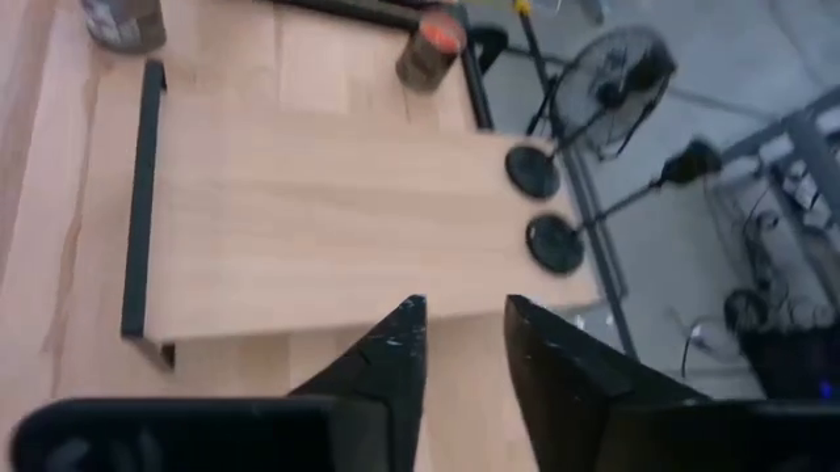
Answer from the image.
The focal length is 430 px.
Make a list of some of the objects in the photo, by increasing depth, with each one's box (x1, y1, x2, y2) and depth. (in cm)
black desk lamp: [526, 139, 722, 274]; 42.2 cm
metal can: [81, 0, 167, 54]; 45.7 cm
metal can: [396, 12, 466, 92]; 59.2 cm

